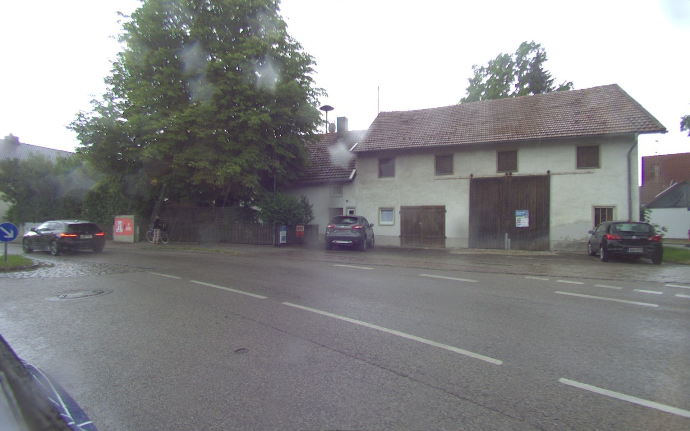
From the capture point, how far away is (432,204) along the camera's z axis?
19158 millimetres

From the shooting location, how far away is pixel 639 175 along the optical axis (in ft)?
51.9

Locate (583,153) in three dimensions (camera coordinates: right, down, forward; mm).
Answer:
(11378, -2754, 16746)

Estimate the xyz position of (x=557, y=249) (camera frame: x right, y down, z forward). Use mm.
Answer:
(10284, 1599, 16888)

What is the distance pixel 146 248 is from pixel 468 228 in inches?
658

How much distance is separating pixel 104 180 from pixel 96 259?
7.26 m

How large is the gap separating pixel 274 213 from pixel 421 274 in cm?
960

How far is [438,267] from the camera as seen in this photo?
35.3ft

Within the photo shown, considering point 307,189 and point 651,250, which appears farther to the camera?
point 307,189

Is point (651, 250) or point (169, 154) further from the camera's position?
point (169, 154)

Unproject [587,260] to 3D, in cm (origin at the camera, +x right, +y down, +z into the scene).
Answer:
(902, 162, 1306)

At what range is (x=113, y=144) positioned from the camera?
54.4ft

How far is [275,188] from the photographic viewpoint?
19.7 metres

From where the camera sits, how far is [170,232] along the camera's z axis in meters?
20.4

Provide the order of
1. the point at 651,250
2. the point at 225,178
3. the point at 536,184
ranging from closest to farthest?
the point at 651,250
the point at 225,178
the point at 536,184

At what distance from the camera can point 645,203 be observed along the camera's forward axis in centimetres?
1717

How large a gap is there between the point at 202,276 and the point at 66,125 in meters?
12.0

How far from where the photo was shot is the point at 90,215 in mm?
23212

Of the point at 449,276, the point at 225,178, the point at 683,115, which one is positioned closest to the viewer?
the point at 449,276

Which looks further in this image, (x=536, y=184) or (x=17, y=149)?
(x=17, y=149)

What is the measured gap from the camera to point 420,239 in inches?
761

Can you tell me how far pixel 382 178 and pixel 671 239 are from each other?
1228cm

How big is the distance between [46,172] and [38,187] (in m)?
1.09
